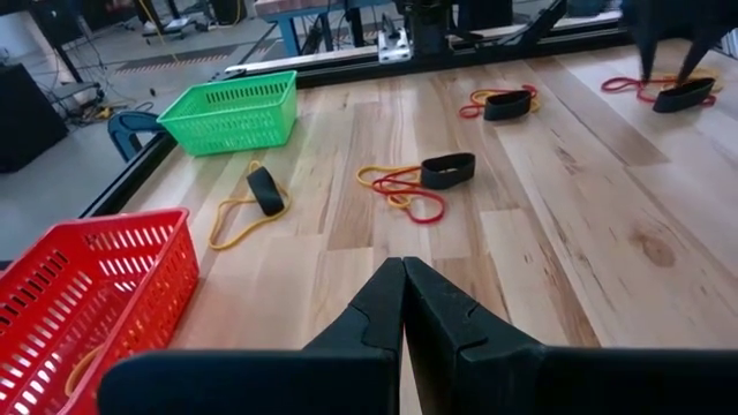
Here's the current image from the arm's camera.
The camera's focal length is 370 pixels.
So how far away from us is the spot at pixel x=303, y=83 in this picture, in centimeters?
I'd estimate 60.1 centimeters.
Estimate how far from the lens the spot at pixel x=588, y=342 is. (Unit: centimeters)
21.1 centimeters or so.
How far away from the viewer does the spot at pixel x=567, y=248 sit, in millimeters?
267 millimeters from the camera.
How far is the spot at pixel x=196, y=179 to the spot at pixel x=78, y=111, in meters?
Best guess: 3.961 meters.
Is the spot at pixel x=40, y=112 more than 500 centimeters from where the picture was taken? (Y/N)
N
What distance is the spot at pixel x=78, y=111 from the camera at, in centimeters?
Roughly 338.5 centimeters from the viewpoint.
